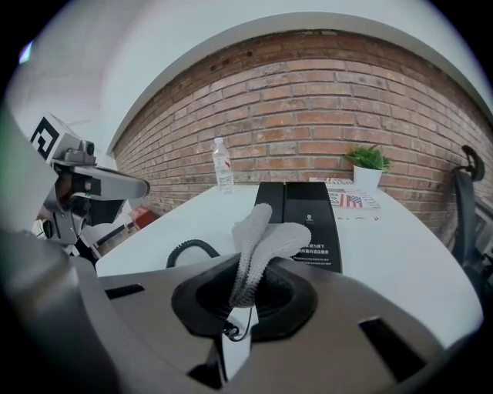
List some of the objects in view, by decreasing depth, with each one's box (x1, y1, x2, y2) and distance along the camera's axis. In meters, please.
- clear plastic bottle: [213, 138, 234, 194]; 0.424 m
- magazine: [309, 178, 381, 209]; 0.282 m
- black box: [255, 182, 342, 273]; 0.164 m

